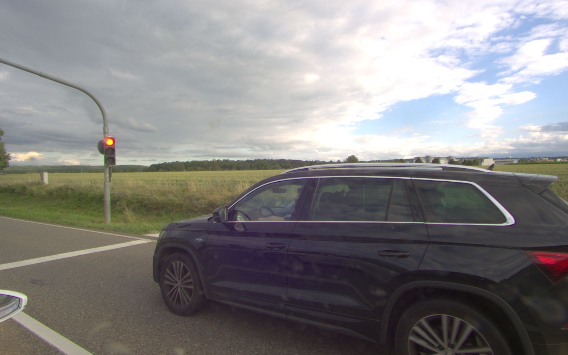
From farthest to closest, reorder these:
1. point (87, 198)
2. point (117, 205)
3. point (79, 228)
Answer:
point (87, 198), point (117, 205), point (79, 228)

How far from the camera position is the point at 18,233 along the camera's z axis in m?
9.11

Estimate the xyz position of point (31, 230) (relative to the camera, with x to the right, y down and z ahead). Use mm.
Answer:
(-8515, 1547, 9790)

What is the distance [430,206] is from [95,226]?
11603 millimetres

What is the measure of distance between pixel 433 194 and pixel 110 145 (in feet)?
42.4

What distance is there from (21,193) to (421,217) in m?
35.3

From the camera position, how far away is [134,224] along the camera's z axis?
413 inches

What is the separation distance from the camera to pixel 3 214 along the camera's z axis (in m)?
15.0

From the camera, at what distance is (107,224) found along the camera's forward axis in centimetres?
1064

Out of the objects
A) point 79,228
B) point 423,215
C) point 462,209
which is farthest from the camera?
point 79,228

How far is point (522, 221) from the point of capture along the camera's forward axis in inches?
74.1

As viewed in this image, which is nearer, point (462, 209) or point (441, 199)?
point (462, 209)

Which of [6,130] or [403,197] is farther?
[6,130]

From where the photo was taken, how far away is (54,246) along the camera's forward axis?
7194mm

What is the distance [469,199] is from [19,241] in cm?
1025

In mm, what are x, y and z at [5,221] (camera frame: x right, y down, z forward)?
(-11923, 1573, 12418)

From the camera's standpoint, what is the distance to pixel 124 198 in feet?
56.5

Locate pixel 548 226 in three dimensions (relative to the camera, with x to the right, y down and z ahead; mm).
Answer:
(1609, 257, 1769)

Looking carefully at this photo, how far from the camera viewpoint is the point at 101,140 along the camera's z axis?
11.9 meters

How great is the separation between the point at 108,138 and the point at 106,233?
14.9 ft

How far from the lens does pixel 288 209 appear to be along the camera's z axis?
443 cm

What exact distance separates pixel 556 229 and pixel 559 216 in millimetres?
86
